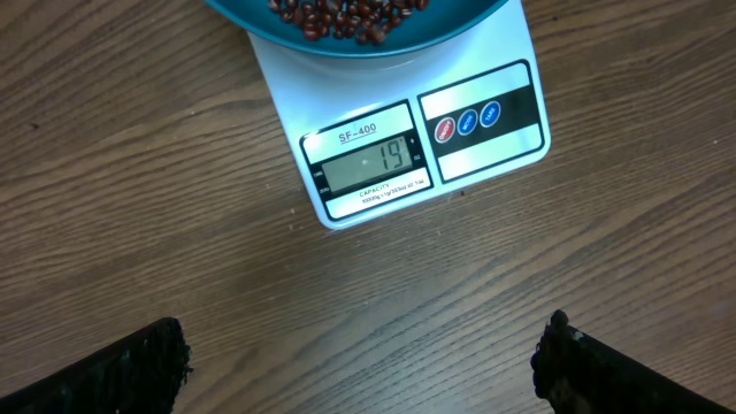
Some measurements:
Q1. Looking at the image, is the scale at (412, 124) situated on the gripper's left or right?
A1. right

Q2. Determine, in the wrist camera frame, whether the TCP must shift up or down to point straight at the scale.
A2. up

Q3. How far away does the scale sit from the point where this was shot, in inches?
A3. approx. 8.7 inches

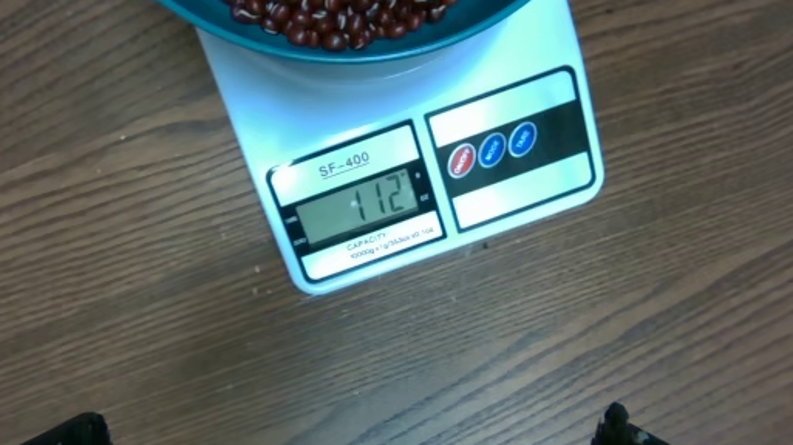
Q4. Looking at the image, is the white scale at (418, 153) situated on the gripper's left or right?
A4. right

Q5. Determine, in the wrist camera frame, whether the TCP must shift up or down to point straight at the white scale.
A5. up

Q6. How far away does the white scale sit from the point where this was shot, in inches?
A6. approx. 8.7 inches

